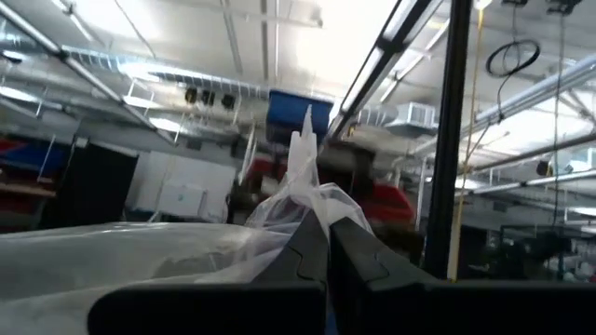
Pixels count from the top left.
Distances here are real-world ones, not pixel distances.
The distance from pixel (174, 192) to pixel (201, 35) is 2.45 m.
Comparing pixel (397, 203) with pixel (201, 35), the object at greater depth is pixel (201, 35).
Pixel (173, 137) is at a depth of 5.15 m.
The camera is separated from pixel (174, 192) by 4.78 m.
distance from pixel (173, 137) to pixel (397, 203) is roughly 4.26 m
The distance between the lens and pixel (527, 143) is 4.14 m.
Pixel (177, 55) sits 3.96 m from the camera.
